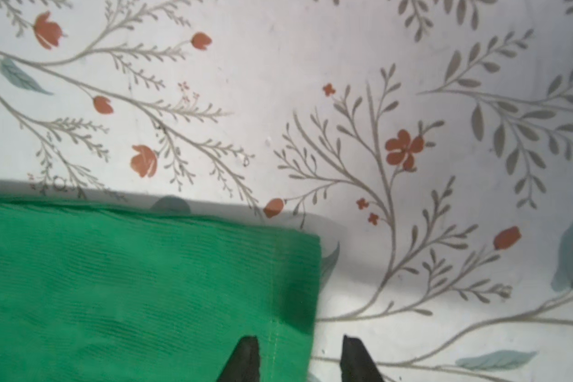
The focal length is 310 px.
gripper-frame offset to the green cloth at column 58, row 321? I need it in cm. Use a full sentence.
Shift 10.2 centimeters to the left, 2.2 centimeters down and 3.1 centimeters forward.
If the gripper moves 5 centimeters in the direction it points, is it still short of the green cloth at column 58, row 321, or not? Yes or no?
no
